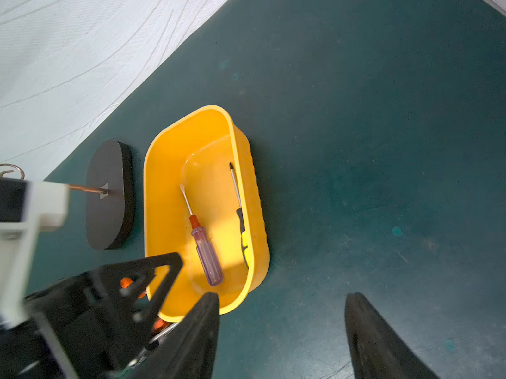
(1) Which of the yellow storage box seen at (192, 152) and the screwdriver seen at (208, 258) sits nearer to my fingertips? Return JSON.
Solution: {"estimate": "screwdriver"}
